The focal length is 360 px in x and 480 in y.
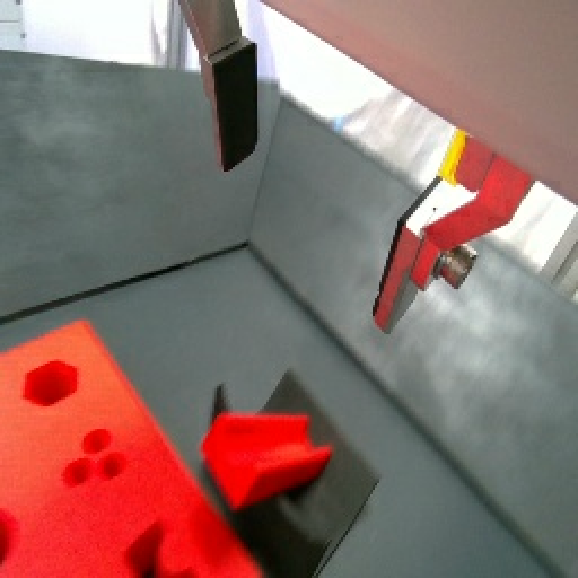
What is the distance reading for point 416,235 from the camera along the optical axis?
0.14 m

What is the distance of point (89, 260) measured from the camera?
40.8 centimetres

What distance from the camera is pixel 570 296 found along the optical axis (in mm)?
411

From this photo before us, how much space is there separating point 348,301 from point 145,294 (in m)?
0.27

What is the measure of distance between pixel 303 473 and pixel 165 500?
109 mm

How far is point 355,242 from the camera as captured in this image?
0.51 meters

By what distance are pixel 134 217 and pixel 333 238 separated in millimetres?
273

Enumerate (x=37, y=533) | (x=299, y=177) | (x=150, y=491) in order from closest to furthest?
1. (x=37, y=533)
2. (x=150, y=491)
3. (x=299, y=177)

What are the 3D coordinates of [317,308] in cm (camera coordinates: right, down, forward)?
(4.9, 1.8, 49.9)

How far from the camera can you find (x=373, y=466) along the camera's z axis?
372 millimetres

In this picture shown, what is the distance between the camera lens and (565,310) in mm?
408

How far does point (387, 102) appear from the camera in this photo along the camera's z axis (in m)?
0.59

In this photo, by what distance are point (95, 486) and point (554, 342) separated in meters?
0.47

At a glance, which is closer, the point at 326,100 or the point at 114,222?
the point at 114,222

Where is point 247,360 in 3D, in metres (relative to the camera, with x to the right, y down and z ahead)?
(-0.041, 0.061, 0.418)

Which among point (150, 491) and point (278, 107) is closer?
point (150, 491)

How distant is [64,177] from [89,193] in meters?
0.03

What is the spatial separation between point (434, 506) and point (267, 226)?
1.196 ft

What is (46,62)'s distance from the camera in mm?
391

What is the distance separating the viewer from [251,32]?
75.8 cm

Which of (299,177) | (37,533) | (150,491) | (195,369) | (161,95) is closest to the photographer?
(37,533)

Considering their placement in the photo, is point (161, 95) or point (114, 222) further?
point (161, 95)

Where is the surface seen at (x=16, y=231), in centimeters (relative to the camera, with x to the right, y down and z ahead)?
(-27.5, -4.7, 36.3)
